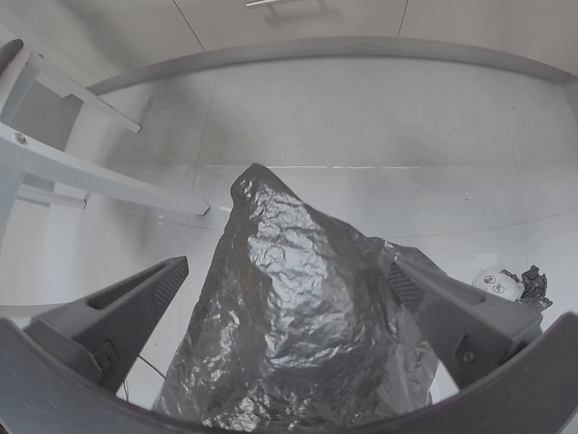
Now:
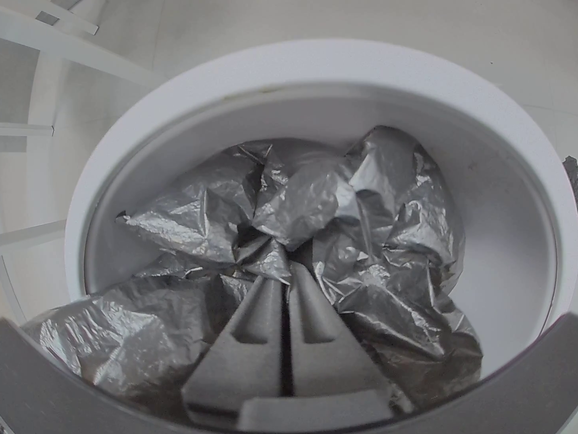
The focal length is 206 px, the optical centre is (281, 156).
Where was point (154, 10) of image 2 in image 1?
[194, 134]
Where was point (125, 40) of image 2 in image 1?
[167, 153]
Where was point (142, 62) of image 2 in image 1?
[183, 181]
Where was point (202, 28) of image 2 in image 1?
[237, 166]
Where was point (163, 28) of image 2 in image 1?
[203, 155]
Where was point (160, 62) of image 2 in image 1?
[199, 186]
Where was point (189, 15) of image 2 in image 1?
[226, 150]
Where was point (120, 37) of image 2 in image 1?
[162, 148]
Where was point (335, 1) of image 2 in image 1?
[342, 158]
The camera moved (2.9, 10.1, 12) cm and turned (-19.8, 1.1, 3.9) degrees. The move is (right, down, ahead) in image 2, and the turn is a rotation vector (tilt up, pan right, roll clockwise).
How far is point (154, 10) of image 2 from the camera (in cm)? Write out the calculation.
In image 1: (194, 134)
Lens distortion: too large to triangulate
Depth by eye ≈ 34.1 cm
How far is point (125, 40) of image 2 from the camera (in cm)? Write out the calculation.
In image 1: (167, 153)
Lens distortion: too large to triangulate
Depth by eye ≈ 35.5 cm
